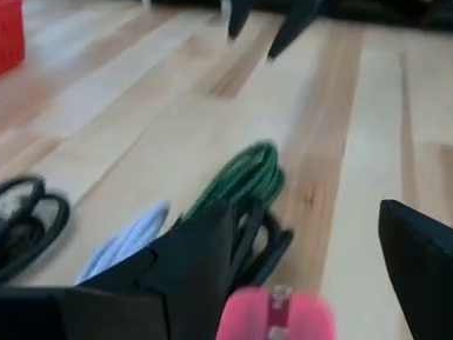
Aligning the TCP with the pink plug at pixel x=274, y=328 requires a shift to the left.
